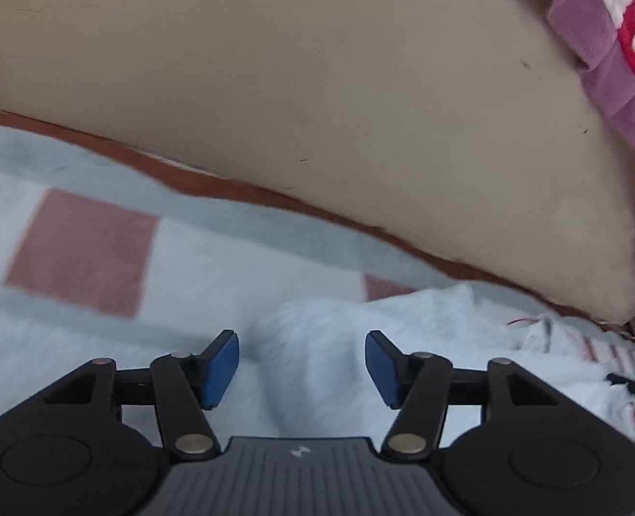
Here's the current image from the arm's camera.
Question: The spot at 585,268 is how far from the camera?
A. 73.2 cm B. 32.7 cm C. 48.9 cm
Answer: B

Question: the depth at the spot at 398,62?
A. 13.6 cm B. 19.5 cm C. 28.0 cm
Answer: B

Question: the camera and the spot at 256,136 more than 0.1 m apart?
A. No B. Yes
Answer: B

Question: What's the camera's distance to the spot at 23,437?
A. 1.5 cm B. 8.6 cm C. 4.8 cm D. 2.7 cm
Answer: C

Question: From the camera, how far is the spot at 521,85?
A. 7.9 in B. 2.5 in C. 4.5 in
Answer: A

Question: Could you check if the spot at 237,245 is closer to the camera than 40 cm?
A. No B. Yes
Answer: B

